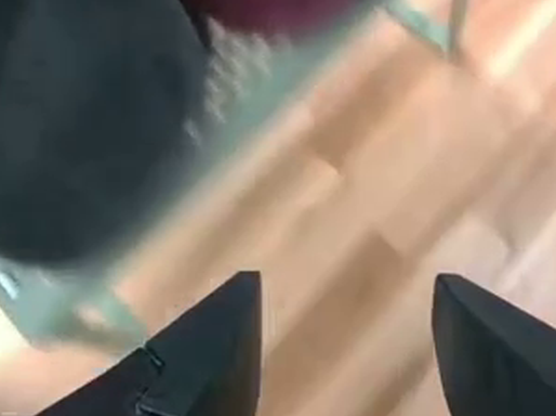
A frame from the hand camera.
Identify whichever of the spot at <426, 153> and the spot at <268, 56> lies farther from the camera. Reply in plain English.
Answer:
Probably the spot at <426, 153>.
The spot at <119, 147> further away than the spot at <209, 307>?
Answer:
yes
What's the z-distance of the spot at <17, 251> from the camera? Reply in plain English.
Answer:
The spot at <17, 251> sits about 26.1 cm away.
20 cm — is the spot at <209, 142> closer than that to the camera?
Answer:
no
